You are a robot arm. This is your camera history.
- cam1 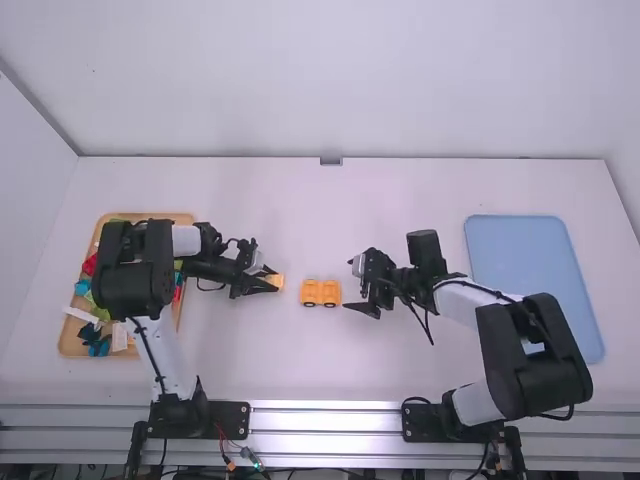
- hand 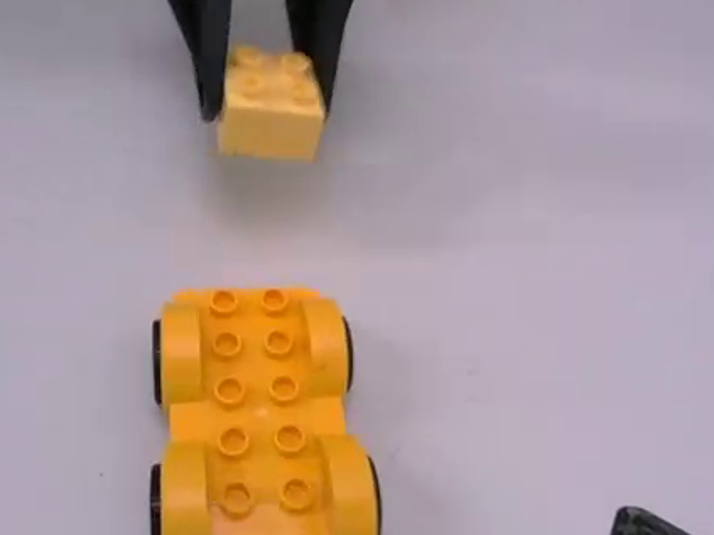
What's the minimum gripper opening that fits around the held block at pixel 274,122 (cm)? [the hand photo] approximately 3.2 centimeters
